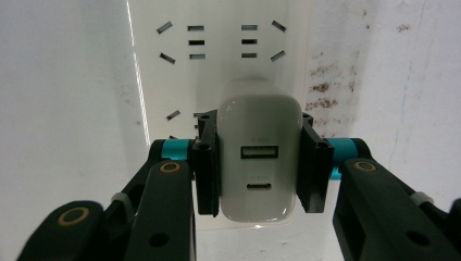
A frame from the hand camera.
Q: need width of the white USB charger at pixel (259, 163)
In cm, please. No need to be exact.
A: Approximately 3cm.
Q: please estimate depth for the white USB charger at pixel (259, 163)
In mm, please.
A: The camera is 92mm from the white USB charger at pixel (259, 163).
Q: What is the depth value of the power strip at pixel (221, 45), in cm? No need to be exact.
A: Approximately 11cm.
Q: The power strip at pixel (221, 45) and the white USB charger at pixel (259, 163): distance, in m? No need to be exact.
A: Around 0.06m.
